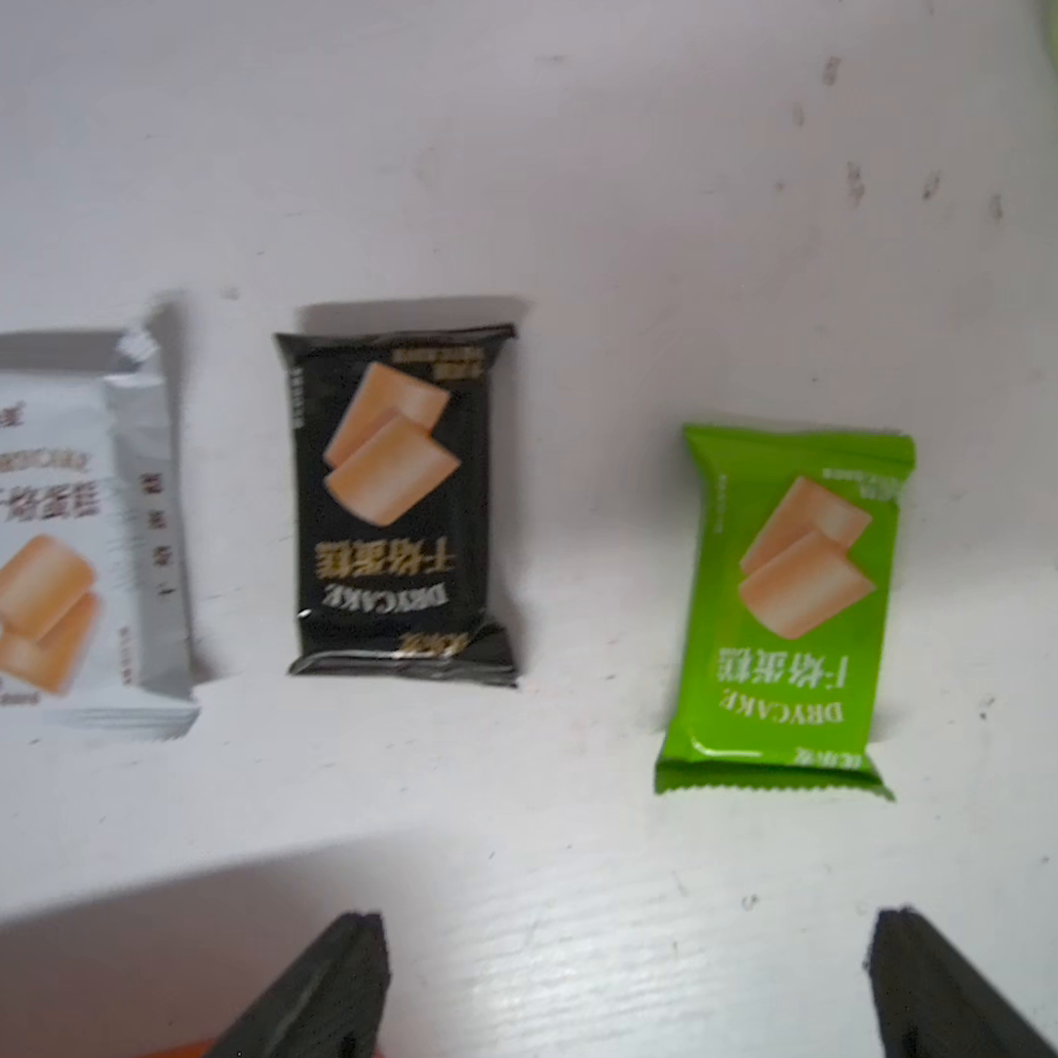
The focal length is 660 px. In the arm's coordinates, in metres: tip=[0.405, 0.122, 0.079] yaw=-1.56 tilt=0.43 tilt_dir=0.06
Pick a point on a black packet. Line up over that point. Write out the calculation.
Black packet: at (397, 503)
Spot straight below the gripper: (630, 782)
Gap right in the image: about -0.051 m
Gap up in the image: about 0.063 m
Image right, in the arm's axes = (cos(yaw), sin(yaw)) = (cos(-1.56), sin(-1.56)) = (0.011, -1.000)
Image up, in the arm's axes = (-sin(yaw), cos(yaw)) = (1.000, 0.011)
Move = gap right * image right + gap up * image up = -0.051 * (0.011, -1.000) + 0.063 * (1.000, 0.011) = (0.062, 0.052) m
Target = tip + move = (0.405, 0.122) + (0.062, 0.052) = (0.467, 0.174) m
Length of the move = sqrt(0.062^2 + 0.052^2) = 0.081 m
Lined up already (within 0.02 m)? 0.081 >= 0.02, so no
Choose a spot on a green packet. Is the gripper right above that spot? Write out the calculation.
Green packet: at (789, 611)
Spot straight below the gripper: (630, 782)
Gap right in the image: about 0.034 m
Gap up in the image: about 0.041 m
Image right, in the arm's axes = (cos(yaw), sin(yaw)) = (cos(-1.56), sin(-1.56)) = (0.011, -1.000)
Image up, in the arm's axes = (-sin(yaw), cos(yaw)) = (1.000, 0.011)
Move = gap right * image right + gap up * image up = 0.034 * (0.011, -1.000) + 0.041 * (1.000, 0.011) = (0.041, -0.034) m
Target = tip + move = (0.405, 0.122) + (0.041, -0.034) = (0.446, 0.088) m
Length of the move = sqrt(0.041^2 + (-0.034)^2) = 0.053 m
Lined up (within 0.02 m)? 0.053 >= 0.02, so no
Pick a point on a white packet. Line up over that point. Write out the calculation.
White packet: at (58, 537)
Spot straight below the gripper: (630, 782)
Gap right in the image: about -0.127 m
Gap up in the image: about 0.054 m
Image right, in the arm's axes = (cos(yaw), sin(yaw)) = (cos(-1.56), sin(-1.56)) = (0.011, -1.000)
Image up, in the arm's axes = (-sin(yaw), cos(yaw)) = (1.000, 0.011)
Move = gap right * image right + gap up * image up = -0.127 * (0.011, -1.000) + 0.054 * (1.000, 0.011) = (0.053, 0.128) m
Target = tip + move = (0.405, 0.122) + (0.053, 0.128) = (0.458, 0.250) m
Length of the move = sqrt(0.053^2 + 0.128^2) = 0.139 m
Lined up already (within 0.02 m)? 0.139 >= 0.02, so no
